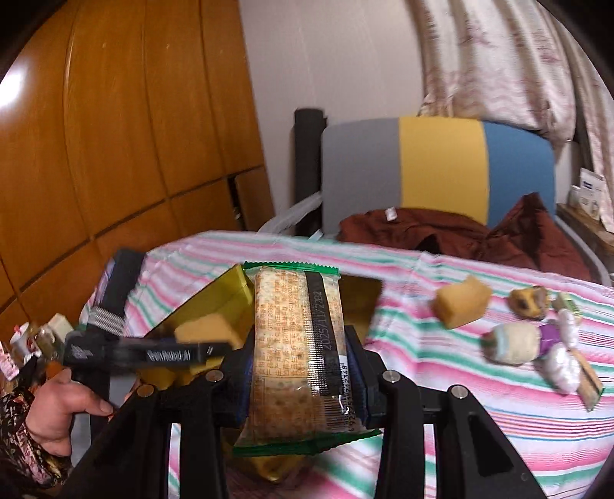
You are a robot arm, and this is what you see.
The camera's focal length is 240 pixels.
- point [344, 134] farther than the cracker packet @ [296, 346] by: 847 mm
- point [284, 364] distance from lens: 89 mm
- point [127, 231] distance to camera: 732 mm
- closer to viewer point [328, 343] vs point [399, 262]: point [328, 343]
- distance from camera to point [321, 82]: 1011 mm
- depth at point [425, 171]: 796 mm
